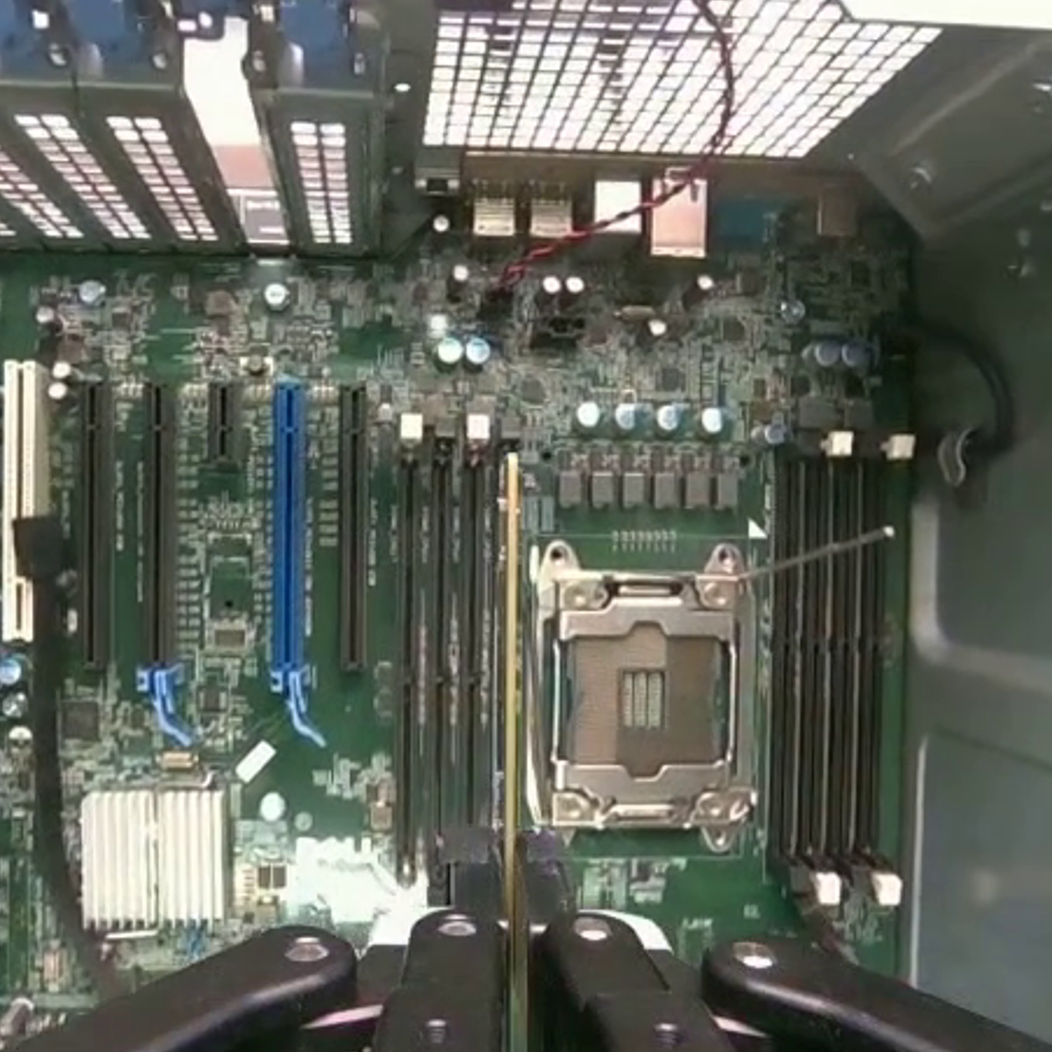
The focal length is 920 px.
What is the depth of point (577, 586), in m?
0.298
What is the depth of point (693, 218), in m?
0.274
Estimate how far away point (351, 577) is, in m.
0.294
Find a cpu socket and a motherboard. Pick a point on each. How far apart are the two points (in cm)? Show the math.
Cpu socket: pixel (644, 656), depth ≈ 30.2 cm
Motherboard: pixel (442, 544), depth ≈ 29.8 cm
Offset across the image ≈ 7.6 cm
Depth offset = 30.2 − 29.8 = 0.4 cm
Total distance = √(offset across the image² + depth offset²) = √(7.6² + 0.4²) = 7.6 cm
